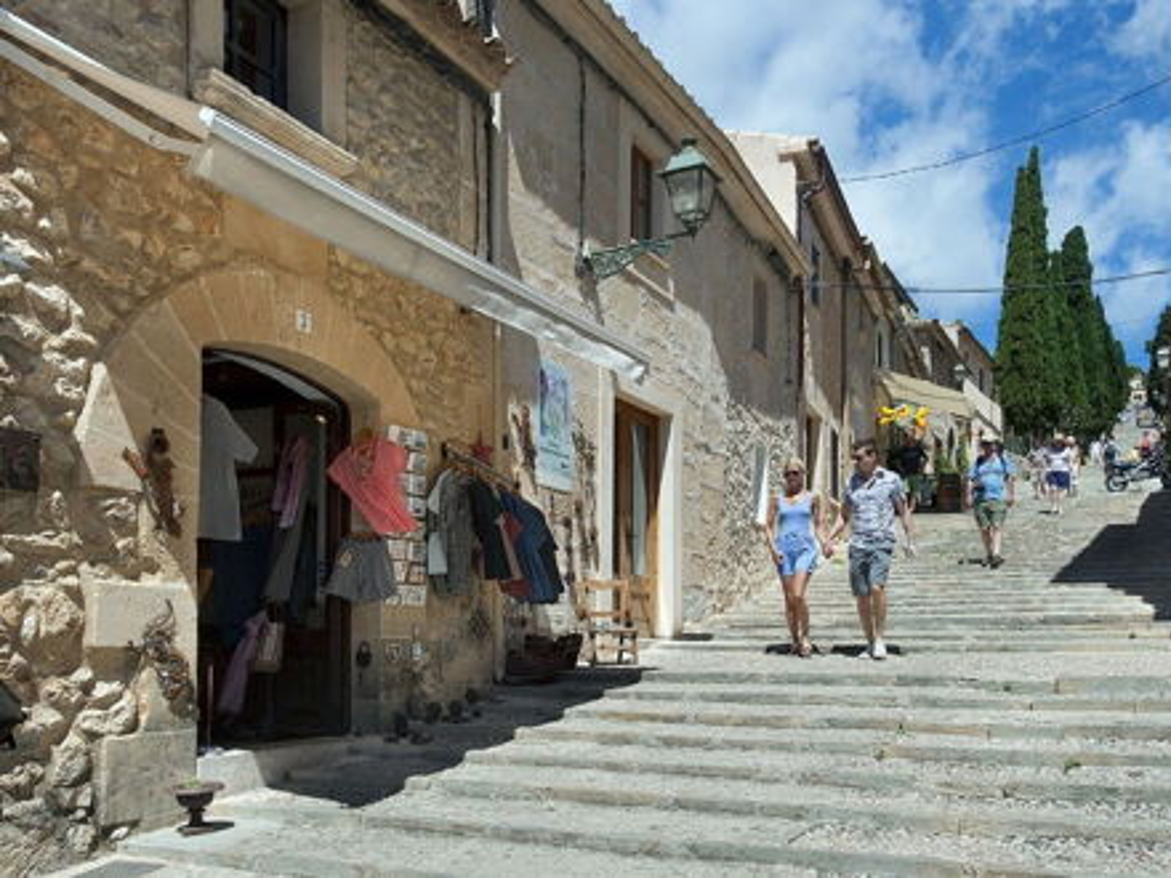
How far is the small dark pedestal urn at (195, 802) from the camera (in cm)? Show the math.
Opposite edges: (198, 779), (198, 831)
Physical size ≈ 22.9 cm
Size in pixels = 831 − 779 = 52 px
Focal length ≈ 1290 px
Distance from the camera = focal length × physical size / size in pixels = 1290 × 22.9 / 52 = 568.1 cm
